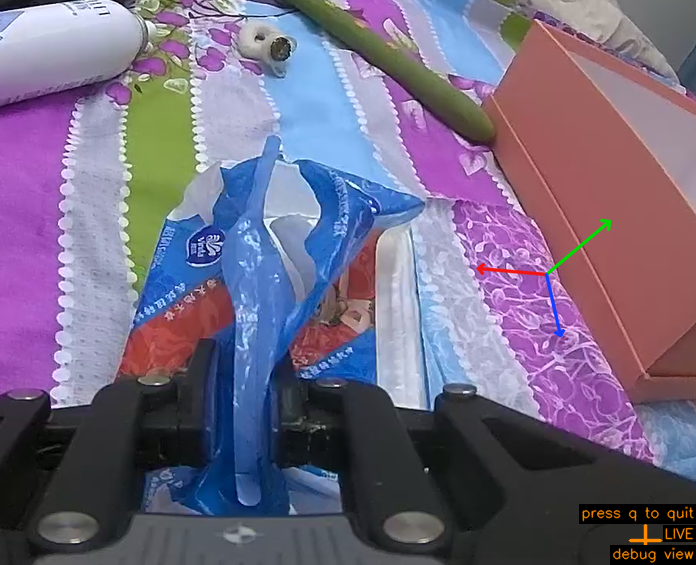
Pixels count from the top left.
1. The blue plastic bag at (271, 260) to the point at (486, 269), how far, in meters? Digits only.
0.272
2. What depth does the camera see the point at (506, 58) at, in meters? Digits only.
0.690
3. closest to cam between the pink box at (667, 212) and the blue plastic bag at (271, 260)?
blue plastic bag
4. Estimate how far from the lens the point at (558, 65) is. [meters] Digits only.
0.440
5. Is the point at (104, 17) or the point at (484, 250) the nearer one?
point at (104, 17)
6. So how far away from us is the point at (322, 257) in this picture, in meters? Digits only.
0.150
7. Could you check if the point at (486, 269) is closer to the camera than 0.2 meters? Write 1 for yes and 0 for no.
0
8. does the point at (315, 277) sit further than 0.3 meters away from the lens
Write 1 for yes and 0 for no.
0
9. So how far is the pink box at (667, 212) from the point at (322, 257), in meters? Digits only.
0.284
